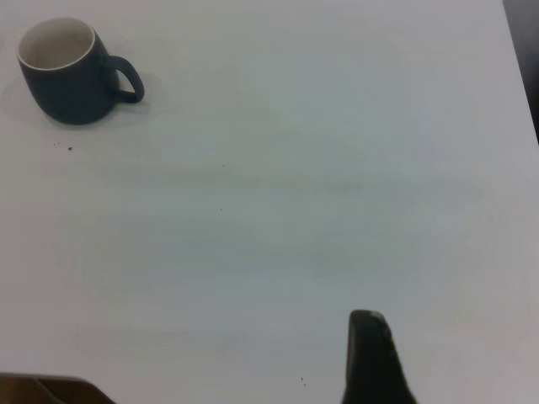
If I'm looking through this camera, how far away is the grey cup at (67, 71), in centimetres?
Depth: 52.0 cm.
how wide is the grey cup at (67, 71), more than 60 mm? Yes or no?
Yes.
